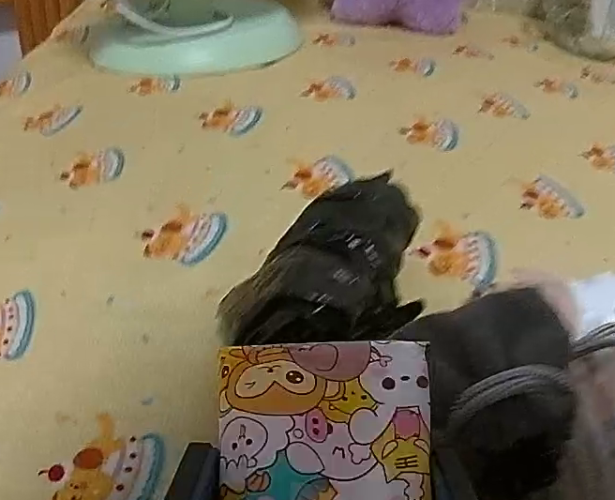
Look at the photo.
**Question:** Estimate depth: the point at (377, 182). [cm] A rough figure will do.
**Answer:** 22 cm

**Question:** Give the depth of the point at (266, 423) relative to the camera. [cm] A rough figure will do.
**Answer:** 11 cm

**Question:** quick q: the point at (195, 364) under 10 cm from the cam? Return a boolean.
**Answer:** False

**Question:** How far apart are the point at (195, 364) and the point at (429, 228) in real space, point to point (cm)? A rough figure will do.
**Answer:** 12 cm

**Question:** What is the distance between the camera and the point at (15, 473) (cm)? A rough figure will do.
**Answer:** 15 cm

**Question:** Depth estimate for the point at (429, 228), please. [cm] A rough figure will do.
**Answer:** 25 cm

